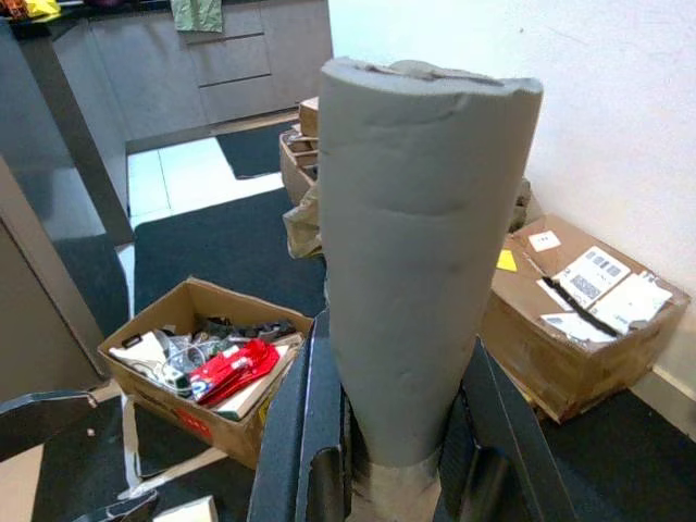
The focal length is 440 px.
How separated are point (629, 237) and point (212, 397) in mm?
931

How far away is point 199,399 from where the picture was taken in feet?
2.967

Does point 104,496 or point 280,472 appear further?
point 104,496

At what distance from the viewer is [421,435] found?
7.4cm

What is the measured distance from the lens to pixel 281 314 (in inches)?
43.19

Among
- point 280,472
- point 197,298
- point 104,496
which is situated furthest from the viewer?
point 197,298

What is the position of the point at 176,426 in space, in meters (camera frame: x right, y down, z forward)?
(-0.406, 0.404, 1.061)

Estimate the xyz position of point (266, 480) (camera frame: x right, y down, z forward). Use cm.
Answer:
(-1.1, 3.2, 6.4)

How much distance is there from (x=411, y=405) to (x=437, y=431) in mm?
11

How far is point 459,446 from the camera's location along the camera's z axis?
7.3cm

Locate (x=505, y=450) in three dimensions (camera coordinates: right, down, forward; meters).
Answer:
(0.024, 0.029, 0.066)

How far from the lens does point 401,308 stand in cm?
5.9

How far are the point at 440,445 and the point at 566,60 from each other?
1059 mm

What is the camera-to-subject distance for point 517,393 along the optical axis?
0.075m

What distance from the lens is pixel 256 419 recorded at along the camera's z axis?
0.873 m

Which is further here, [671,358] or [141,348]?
[141,348]

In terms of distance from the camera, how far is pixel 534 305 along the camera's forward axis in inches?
34.84

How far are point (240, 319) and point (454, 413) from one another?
1.160 meters

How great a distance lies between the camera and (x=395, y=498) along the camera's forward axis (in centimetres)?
8.4

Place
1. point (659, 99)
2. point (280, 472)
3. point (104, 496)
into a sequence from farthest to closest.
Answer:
point (104, 496) > point (659, 99) > point (280, 472)

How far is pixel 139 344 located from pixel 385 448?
3.843 ft

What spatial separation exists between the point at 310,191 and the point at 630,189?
68.7cm

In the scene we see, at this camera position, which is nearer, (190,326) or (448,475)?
(448,475)
